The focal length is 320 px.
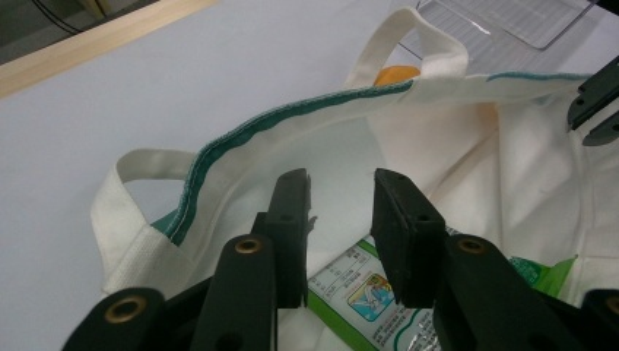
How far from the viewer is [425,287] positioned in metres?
0.079

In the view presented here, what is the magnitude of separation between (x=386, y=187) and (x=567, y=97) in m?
0.215

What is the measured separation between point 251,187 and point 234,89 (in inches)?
6.81

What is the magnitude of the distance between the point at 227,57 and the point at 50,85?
16.7 cm

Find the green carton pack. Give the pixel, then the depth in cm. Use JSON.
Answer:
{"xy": [365, 291], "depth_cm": 18.9}

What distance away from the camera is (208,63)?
325 millimetres

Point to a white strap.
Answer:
(120, 182)

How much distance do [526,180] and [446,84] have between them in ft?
0.353

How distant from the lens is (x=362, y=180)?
0.220m

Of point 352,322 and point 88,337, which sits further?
point 352,322

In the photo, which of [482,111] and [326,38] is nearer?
[482,111]

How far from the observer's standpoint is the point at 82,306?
216 millimetres

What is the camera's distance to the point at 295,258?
76 mm

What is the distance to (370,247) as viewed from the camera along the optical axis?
211mm

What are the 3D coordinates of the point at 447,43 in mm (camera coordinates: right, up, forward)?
(78, 75, 179)

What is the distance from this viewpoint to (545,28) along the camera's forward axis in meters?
0.394

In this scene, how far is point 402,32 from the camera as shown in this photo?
249 mm

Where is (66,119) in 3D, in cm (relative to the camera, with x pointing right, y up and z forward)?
(-21.8, 5.1, 28.1)

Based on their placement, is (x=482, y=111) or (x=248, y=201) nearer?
(x=248, y=201)
